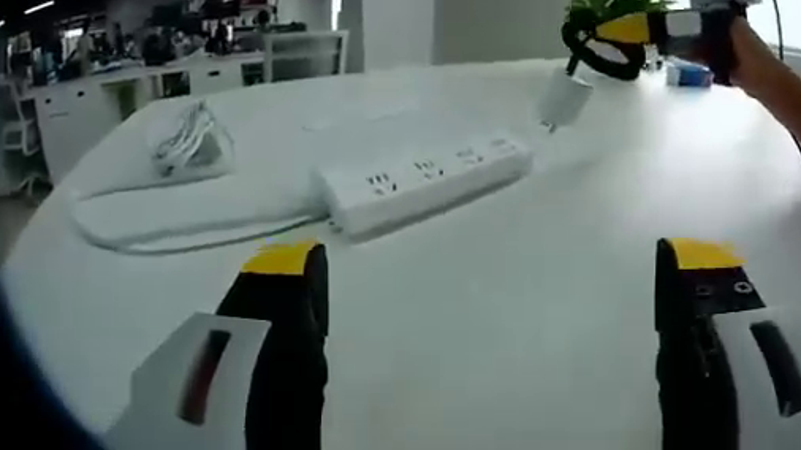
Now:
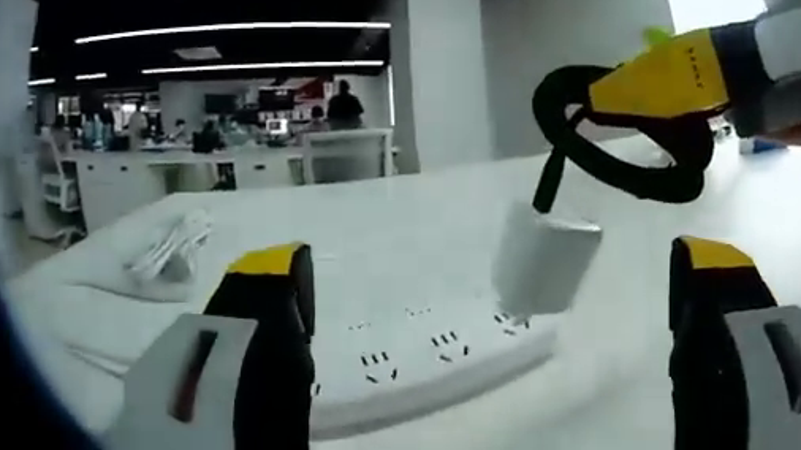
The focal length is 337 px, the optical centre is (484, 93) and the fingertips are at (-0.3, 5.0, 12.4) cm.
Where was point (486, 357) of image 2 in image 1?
[465, 173]
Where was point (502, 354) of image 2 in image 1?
[477, 171]
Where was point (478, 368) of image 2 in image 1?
[462, 179]
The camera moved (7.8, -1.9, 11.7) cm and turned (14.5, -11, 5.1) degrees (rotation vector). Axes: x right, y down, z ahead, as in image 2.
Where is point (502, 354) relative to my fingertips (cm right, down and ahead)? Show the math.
In image 1: (477, 171)
Lens distortion: too large to triangulate
Depth by eye ≈ 15.7 cm
Right of the camera ≈ 1.1 cm
Down from the camera ≈ 15.6 cm
From the fingertips = (right, down, depth) - fingertips = (1.1, 15.6, 15.7) - (-0.3, 5.0, 12.4) = (1.4, 10.6, 3.3) cm
Between the fingers? no
